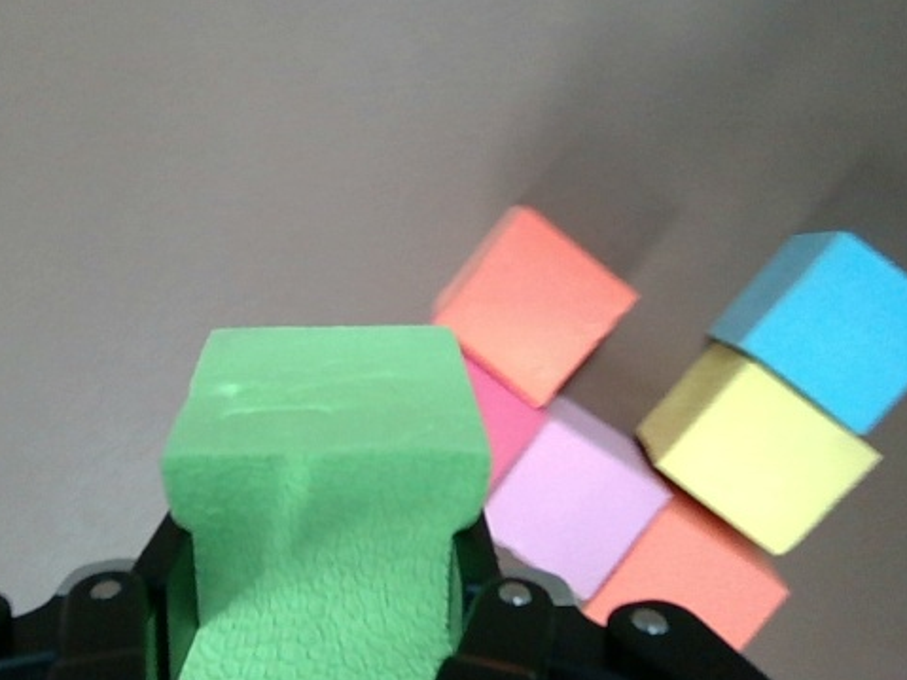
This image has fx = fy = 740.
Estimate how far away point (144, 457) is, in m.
0.391
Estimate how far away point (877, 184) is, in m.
0.339
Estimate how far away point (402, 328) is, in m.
0.190
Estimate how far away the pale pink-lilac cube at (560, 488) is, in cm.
30.4
